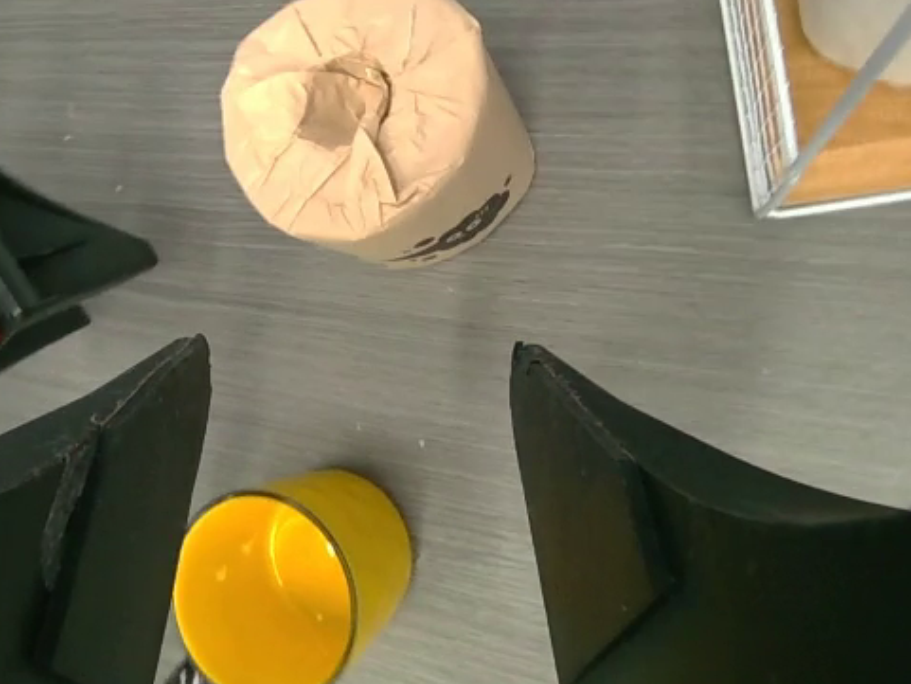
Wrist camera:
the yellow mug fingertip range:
25.7 centimeters.
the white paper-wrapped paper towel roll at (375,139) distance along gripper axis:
12.9 centimeters.
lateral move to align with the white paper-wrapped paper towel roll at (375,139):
0.5 centimeters right.
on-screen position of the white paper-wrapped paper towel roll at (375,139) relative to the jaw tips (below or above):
Above.
